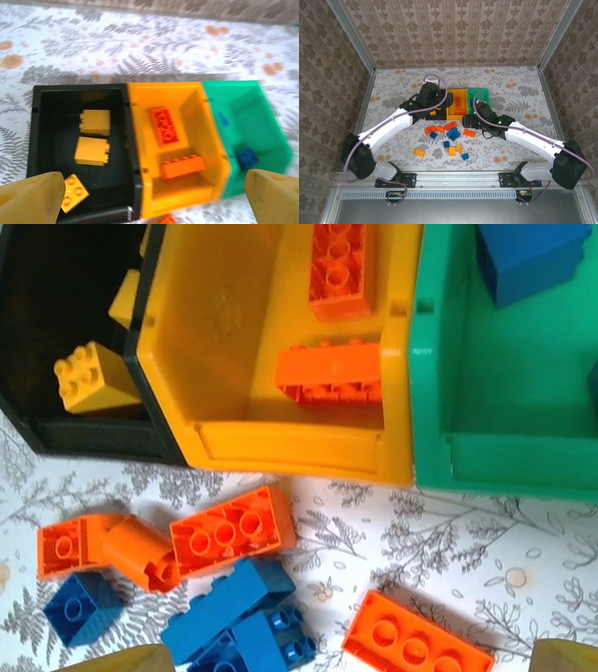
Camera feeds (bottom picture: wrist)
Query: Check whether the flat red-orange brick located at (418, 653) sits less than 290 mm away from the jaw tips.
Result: Yep.
